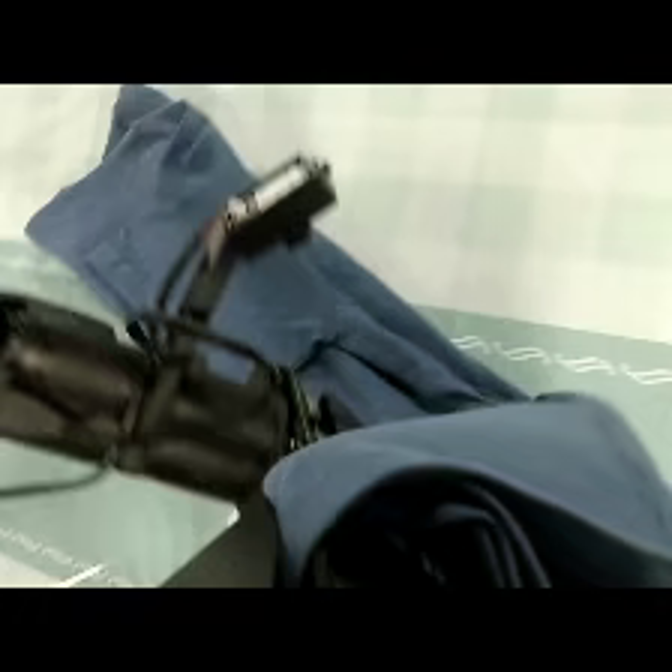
(1) Of the surface at (121, 556) and the surface at (610, 235), which one is farther from the camera?
Solution: surface at (121, 556)
(2) Give me the range from the camera to the surface at (397, 211). Use cm.
Solution: 44.4
(3) What's the range from the camera to the surface at (376, 151)? Use cm.
Solution: 45.2
(4) the camera and the surface at (523, 235) less than 70 cm apart?
Solution: yep
(5) The surface at (640, 262) — depth? Use cm.
Solution: 38.2
(6) How far from the camera would you say the surface at (451, 157) is? Use cm.
Solution: 43.1
